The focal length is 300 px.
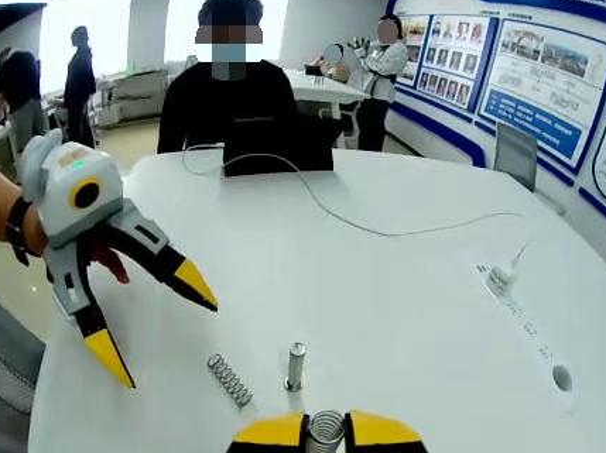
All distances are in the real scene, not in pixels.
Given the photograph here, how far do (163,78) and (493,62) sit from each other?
396.9 cm

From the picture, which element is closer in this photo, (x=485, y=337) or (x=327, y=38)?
(x=485, y=337)

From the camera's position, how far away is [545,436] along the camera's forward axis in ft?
0.556

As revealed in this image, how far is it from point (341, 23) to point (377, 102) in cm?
249.7

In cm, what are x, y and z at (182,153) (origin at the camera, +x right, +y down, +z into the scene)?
(-28.9, -18.4, 66.8)

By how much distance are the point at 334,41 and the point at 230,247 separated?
4440mm

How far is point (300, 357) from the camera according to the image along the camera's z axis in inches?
7.77

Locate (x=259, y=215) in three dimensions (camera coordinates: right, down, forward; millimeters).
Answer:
(-67, -18, 454)

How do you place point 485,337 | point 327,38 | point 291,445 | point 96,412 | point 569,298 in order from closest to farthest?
point 291,445
point 96,412
point 485,337
point 569,298
point 327,38

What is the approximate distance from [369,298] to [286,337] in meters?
0.111

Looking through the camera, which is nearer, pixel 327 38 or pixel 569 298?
pixel 569 298

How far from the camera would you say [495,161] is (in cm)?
146.2

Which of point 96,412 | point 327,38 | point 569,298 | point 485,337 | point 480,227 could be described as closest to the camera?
point 96,412

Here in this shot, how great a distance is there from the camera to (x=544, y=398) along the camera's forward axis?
0.686ft

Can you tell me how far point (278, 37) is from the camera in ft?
12.152

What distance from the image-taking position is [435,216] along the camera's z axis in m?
0.519

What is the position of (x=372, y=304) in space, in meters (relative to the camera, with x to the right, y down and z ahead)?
(0.077, 0.086, 0.320)

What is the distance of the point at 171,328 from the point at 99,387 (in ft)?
0.322

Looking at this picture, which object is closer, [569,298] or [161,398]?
[161,398]

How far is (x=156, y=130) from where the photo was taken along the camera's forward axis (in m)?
3.451

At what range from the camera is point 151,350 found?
0.240 metres

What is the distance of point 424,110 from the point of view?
312.5 centimetres

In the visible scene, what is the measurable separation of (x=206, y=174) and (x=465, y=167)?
0.763 meters
